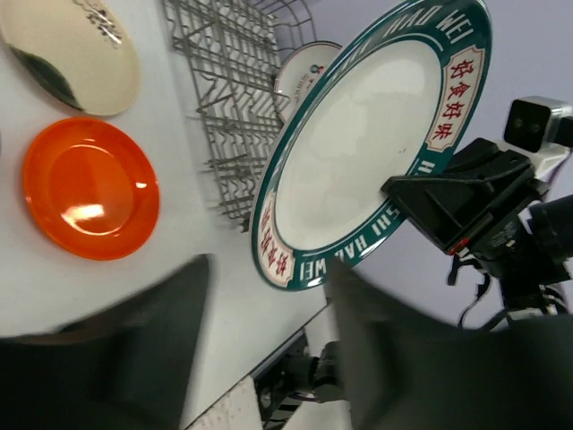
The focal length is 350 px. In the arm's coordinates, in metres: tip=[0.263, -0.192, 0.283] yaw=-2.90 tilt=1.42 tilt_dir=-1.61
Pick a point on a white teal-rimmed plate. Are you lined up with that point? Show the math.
White teal-rimmed plate: pixel (389, 111)
Spot straight below the gripper: left of the picture
Gap right in the picture ≈ 0.074 m
Gap up in the picture ≈ 0.114 m
Picture right, in the arm's axes = (cos(yaw), sin(yaw)) = (cos(-2.90), sin(-2.90)) = (-0.971, -0.239)
Picture up, in the arm's axes = (-sin(yaw), cos(yaw)) = (0.239, -0.971)
Move = gap right × picture right + gap up × picture up = 0.074 × (-0.971, -0.239) + 0.114 × (0.239, -0.971) = (-0.045, -0.128) m
New position = tip + move = (0.263, -0.192) + (-0.045, -0.128) = (0.218, -0.320) m
Length of the move = √((-0.045)² + (-0.128)²) = 0.136 m
Lined up (within 0.02 m)? 0.136 ≥ 0.02, so no
